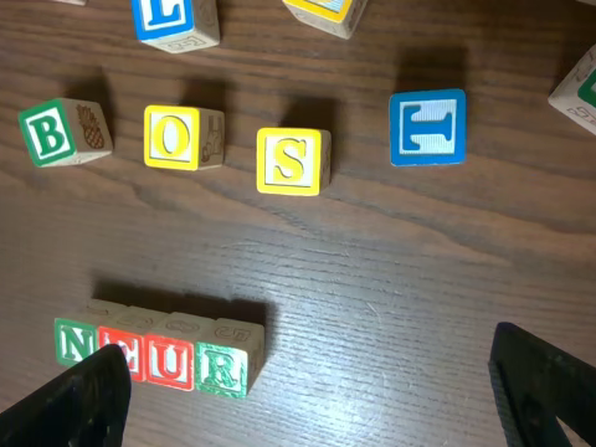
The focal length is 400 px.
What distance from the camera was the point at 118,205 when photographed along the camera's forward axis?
9.60 inches

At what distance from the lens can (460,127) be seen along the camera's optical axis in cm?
16.4

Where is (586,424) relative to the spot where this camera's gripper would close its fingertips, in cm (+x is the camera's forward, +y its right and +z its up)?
(-3.0, 4.7, 0.2)

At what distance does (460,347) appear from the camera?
0.697 feet

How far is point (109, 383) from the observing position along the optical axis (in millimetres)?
88

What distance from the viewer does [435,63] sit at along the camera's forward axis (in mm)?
189

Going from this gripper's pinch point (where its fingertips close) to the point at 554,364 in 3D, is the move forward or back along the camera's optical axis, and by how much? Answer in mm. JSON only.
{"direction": "back", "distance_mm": 23}

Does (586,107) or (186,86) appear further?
(186,86)

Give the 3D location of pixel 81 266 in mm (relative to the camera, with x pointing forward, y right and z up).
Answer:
(260, -141, -28)

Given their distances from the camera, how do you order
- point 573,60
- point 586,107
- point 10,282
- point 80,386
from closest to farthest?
1. point 80,386
2. point 586,107
3. point 573,60
4. point 10,282

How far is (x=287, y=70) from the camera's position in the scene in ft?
0.673

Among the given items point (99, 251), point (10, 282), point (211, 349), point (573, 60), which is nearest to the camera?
point (573, 60)

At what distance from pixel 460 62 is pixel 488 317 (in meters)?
0.126

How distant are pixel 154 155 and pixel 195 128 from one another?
0.026m

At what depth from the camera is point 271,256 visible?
8.95 inches

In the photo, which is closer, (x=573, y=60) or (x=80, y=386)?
(x=80, y=386)

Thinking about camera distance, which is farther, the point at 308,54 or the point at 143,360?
the point at 143,360

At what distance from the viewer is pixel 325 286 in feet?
0.732

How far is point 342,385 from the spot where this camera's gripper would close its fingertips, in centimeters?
15.3

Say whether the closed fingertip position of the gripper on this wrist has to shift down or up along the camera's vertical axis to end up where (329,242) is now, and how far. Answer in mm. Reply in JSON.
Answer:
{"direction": "up", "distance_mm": 24}

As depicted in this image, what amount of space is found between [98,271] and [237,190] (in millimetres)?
112

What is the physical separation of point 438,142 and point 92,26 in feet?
0.656

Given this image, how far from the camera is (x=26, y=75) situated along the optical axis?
242mm

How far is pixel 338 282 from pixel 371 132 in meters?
0.082

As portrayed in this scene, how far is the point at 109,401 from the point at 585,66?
0.200 metres

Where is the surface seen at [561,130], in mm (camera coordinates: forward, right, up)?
(182, 120, 42)

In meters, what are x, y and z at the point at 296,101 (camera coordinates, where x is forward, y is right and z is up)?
(0.207, -0.001, 0.063)
